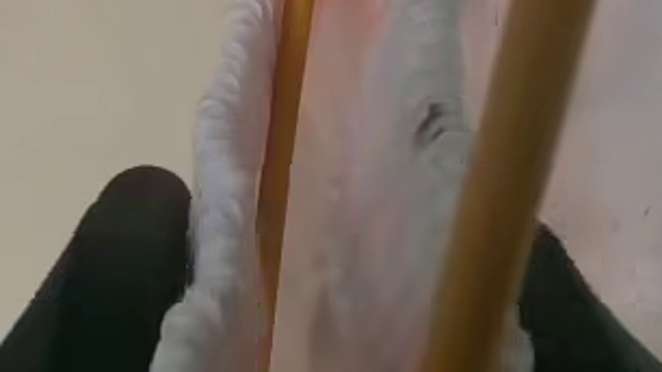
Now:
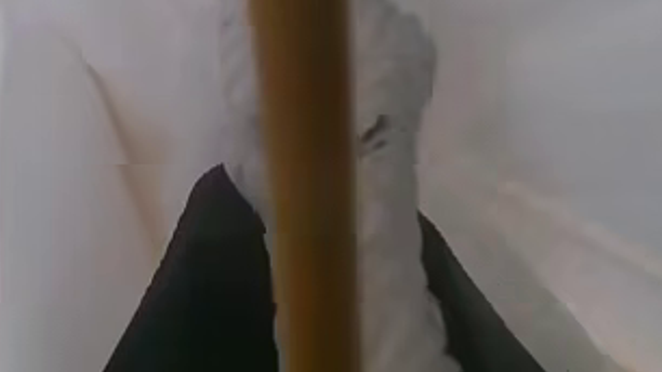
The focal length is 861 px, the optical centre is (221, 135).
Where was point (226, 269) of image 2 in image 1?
on the gripper
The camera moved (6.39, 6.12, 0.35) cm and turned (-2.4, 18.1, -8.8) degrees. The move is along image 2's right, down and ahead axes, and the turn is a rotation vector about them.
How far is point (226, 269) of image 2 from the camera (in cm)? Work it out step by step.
Same point in image 1: it moves with the camera, so can't triangulate
Estimated depth: about 7.0 cm
